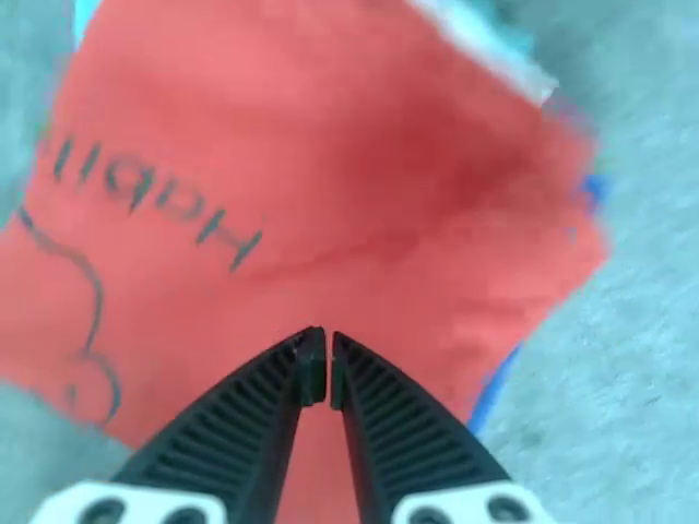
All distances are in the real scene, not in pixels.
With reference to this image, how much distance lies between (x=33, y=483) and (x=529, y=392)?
25.2 cm

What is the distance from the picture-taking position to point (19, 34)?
18.6 centimetres

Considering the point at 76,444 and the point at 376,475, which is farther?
the point at 76,444

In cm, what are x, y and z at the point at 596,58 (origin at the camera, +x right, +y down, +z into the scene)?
(10.3, -8.9, 21.5)

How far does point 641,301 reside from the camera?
0.817ft

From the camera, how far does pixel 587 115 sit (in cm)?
22.1

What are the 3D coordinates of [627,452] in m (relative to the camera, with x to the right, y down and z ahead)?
(0.148, 0.106, 0.274)

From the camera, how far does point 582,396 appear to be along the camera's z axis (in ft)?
0.854

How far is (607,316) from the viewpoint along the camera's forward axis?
24.9cm

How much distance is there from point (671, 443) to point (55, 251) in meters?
0.316

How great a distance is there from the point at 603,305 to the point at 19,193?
269mm

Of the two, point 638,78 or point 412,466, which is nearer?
point 412,466

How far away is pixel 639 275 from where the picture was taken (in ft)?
0.804

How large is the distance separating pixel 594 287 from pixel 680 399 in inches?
3.48

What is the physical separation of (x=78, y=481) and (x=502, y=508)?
24.1 cm

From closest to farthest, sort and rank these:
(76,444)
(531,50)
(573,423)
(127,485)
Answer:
(127,485)
(531,50)
(76,444)
(573,423)

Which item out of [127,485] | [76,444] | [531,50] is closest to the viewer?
[127,485]

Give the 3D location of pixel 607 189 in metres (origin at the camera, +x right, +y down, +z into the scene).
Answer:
(0.116, -0.034, 0.231)

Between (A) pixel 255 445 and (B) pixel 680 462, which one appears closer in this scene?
(A) pixel 255 445

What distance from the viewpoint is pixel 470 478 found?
0.083m

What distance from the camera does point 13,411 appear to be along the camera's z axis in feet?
0.748

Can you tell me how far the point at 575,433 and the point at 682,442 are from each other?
0.067 m

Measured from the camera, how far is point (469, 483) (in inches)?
3.22
